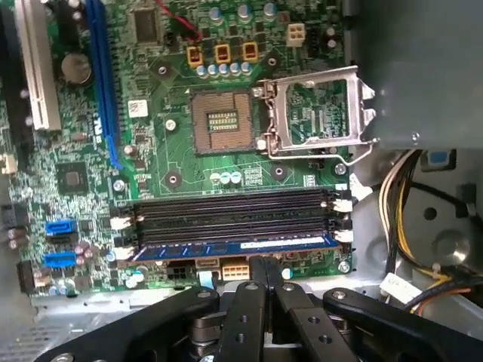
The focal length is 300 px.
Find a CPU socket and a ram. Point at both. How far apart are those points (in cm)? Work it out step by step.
CPU socket: pixel (220, 121), depth ≈ 20.5 cm
Ram: pixel (238, 246), depth ≈ 19.8 cm
Gap across the image ≈ 8.5 cm
Depth gap = 20.5 - 19.8 = 0.7 cm
Distance = sqrt(gap across the image^2 + depth gap^2) = sqrt(8.5^2 + 0.7^2) = 8.5 cm
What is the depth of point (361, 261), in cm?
22.8
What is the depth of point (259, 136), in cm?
20.5
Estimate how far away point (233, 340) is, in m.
0.08
